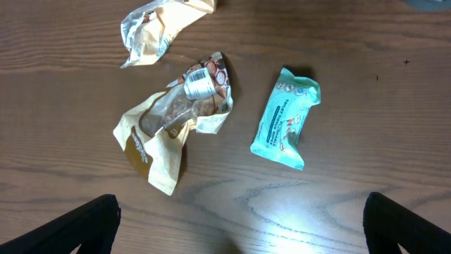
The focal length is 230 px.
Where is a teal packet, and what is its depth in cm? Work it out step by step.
Position in the image: (297, 92)
Edges: (275, 161), (307, 77)
Apparent size = sqrt((307 - 275)**2 + (161 - 77)**2) = 90 px
Real size ~ 11.4 cm
Depth = focal length * real size / apparent size = 230 * 11.4 / 90 = 29.1 cm
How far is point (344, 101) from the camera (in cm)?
31.0
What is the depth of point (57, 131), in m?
0.423
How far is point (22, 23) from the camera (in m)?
0.437
